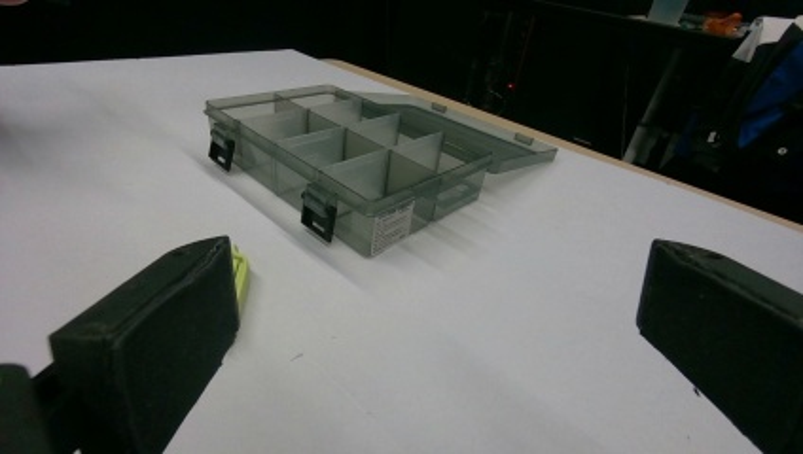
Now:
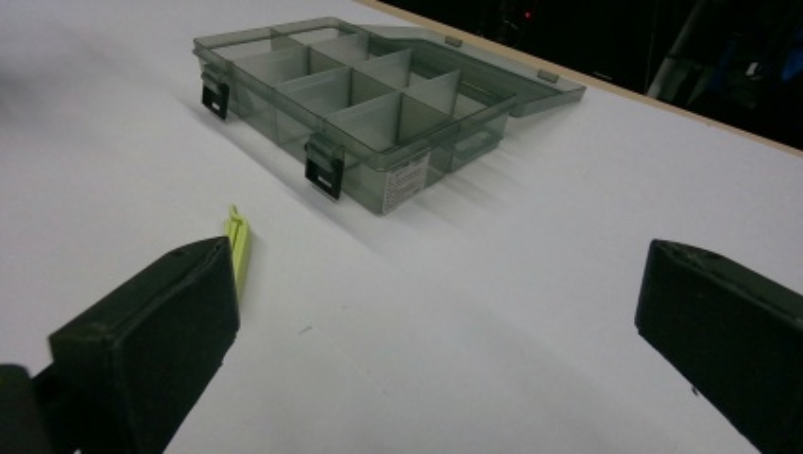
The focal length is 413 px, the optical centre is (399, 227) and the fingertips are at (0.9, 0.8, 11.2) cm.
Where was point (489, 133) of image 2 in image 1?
[468, 186]
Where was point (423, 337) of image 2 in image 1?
[405, 366]
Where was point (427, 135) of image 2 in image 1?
[411, 186]
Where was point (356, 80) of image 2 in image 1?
[350, 138]
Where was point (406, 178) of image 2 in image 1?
[392, 224]
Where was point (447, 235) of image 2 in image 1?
[431, 276]
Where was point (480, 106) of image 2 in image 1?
[459, 163]
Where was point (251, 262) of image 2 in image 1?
[249, 296]
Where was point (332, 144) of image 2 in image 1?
[327, 192]
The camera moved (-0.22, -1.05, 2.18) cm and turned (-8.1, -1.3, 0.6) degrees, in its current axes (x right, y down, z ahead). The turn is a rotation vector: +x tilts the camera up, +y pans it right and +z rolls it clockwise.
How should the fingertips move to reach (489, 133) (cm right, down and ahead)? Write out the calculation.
In image 1: (468, 186)
Lens distortion: small
With the camera's turn undone = (468, 186) rotated by (8.1, 1.3, -0.6) degrees = (479, 125)
Parallax in x = 479 - 489 = -10 px
Pixels from centre = 479 - 399 = 80 px
Depth = (focal length · move right - pixels from centre · move ahead) / parallax = (413 · (-0.22) - 80 · 2.18) / (-10) = (-90.86 - 174.4) / (-10) = -265.26 / (-10) = 26.5 cm
Right of the camera = (x - centre x) · depth / focal length = (489 - 399) · 26.5 / 413 = 5.8 cm
Down from the camera = (y - centre y) · depth / focal length = (133 - 227) · 26.5 / 413 = -6.0 cm
From the fingertips = (right, down, depth) - fingertips = (5.8, -6.0, 26.5) - (0.9, 0.8, 11.2) = (4.9, -6.8, 15.3) cm
If I closed now, would that point be between the fingertips? no
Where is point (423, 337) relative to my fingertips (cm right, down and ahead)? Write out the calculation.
In image 1: (405, 366)
Lens distortion: small
With the camera's turn undone = (405, 366) rotated by (8.1, 1.3, -0.6) degrees = (415, 304)
Parallax in y = 304 - 337 = -33 px
Pixels from centre = 304 - 227 = 77 px
Depth = (focal length · move down - pixels from centre · move ahead) / parallax = (413 · (-1.05) - 77 · 2.18) / (-33) = (-433.65 - 167.86) / (-33) = -601.51 / (-33) = 18.2 cm
Right of the camera = (x - centre x) · depth / focal length = (423 - 399) · 18.2 / 413 = 1.1 cm
Down from the camera = (y - centre y) · depth / focal length = (337 - 227) · 18.2 / 413 = 4.8 cm
From the fingertips = (right, down, depth) - fingertips = (1.1, 4.8, 18.2) - (0.9, 0.8, 11.2) = (0.2, 4.0, 7.0) cm
If I closed now, would that point be between the fingertips? no
